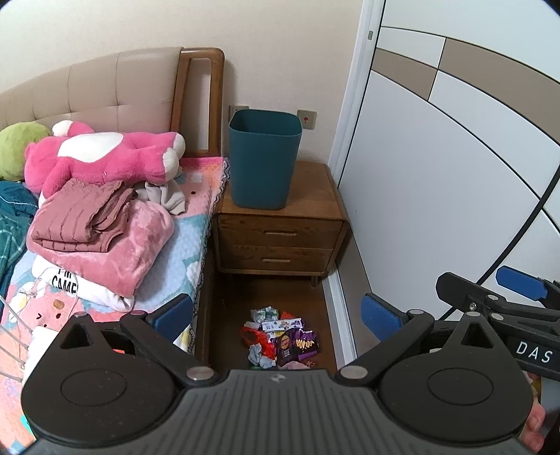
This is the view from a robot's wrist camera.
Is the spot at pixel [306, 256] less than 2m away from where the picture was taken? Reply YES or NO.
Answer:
YES
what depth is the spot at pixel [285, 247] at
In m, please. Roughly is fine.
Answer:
1.08m
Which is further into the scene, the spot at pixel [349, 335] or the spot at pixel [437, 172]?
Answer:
The spot at pixel [349, 335]
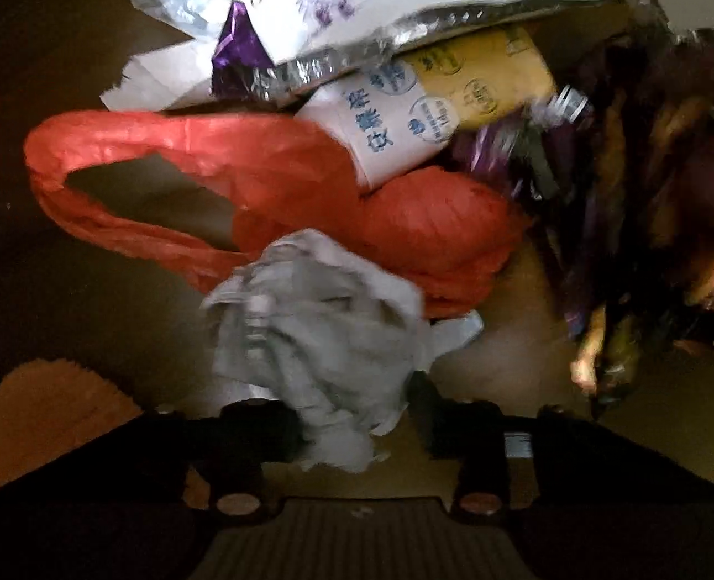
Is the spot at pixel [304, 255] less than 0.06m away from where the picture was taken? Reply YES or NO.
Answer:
NO
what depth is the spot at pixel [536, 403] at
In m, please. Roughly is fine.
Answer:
0.21m
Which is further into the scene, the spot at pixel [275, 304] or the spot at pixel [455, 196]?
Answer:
The spot at pixel [455, 196]
